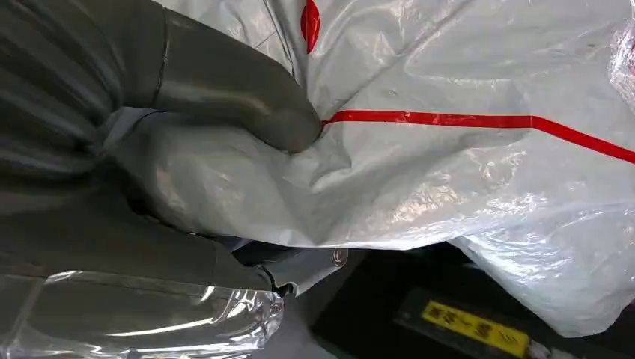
How far away does pixel (306, 324) sit from the point where this was shot? Measure in cm. Roughly is fine. Leave out the unit.
Answer:
42
Camera distance of pixel (378, 330)? Measure in cm. Roughly is fine. Leave out the unit.
Answer:
36
Estimate the camera's range to pixel (330, 297). Measure in cm. Roughly is fine. Leave out the unit.
Answer:
44
Pixel (306, 324) to pixel (330, 297), how far? Measure in cm. Roughly is fine. Leave out the unit.
Answer:
5
